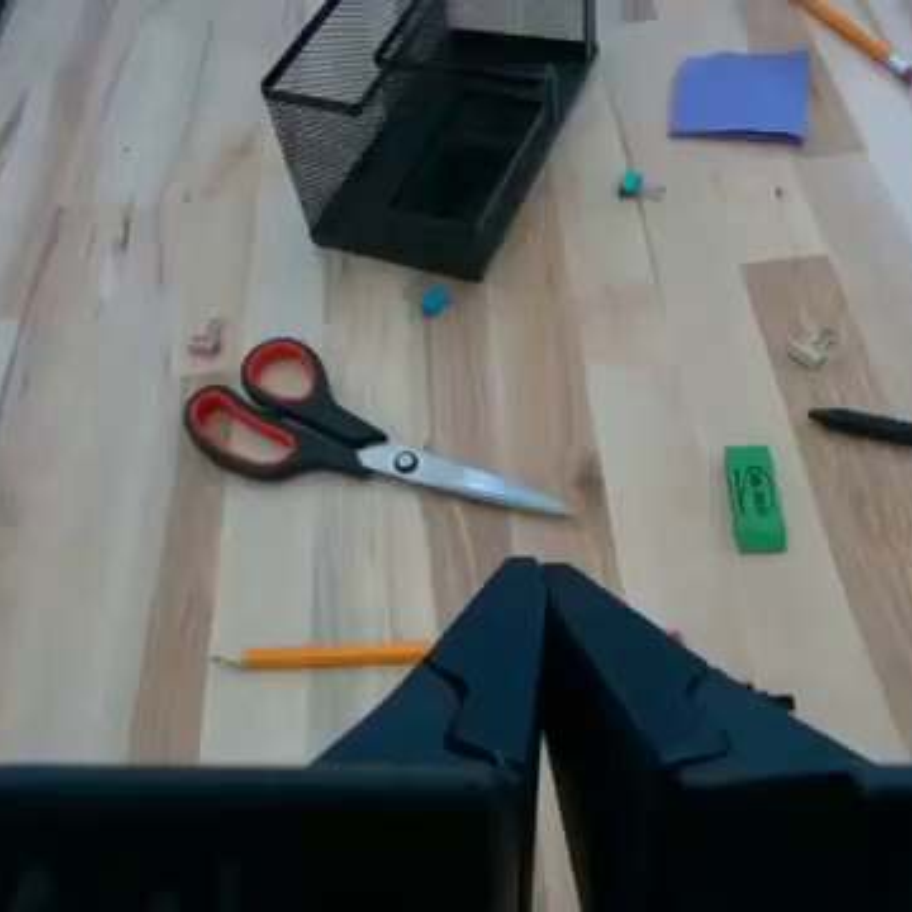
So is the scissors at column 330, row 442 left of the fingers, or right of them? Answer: Left, as far as I can tell.
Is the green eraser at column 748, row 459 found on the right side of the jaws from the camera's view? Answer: Yes.
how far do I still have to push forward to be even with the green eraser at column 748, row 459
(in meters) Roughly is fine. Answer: That'd be 0.24 meters.
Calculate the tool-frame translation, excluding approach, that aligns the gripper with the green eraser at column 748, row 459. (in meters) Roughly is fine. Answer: Move 0.11 meters to the right and 0.07 meters down.
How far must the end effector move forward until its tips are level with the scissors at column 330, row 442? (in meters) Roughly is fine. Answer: Roughly 0.27 meters ahead of the tips.
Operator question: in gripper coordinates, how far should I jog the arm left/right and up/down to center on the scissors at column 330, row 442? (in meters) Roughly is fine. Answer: To line the gripper up with the scissors at column 330, row 442 in its own frame, it should move 0.08 meters to the left and 0.07 meters down.
